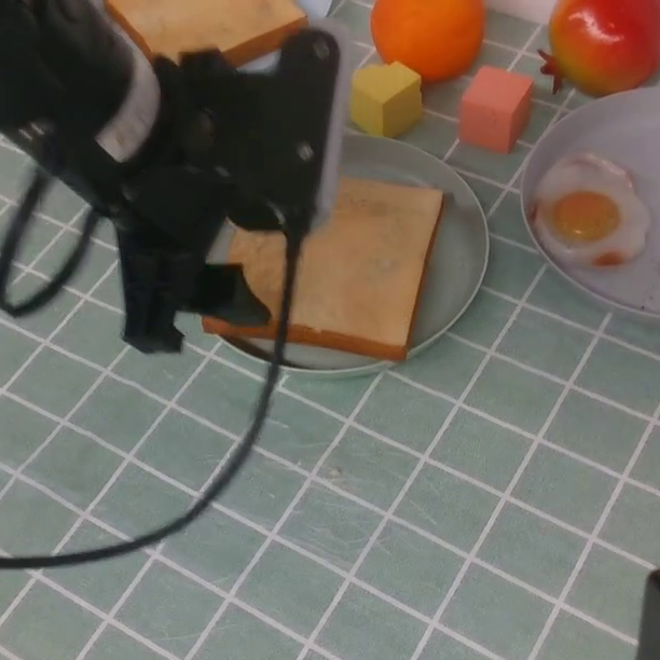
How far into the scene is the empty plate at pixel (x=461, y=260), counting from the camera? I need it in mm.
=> 594
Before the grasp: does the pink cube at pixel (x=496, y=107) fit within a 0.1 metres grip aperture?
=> Yes
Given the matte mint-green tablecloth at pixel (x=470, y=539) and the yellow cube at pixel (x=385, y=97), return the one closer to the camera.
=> matte mint-green tablecloth
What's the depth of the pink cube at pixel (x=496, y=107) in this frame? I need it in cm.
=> 62.2
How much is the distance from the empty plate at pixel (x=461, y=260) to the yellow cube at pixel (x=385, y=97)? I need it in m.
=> 0.123
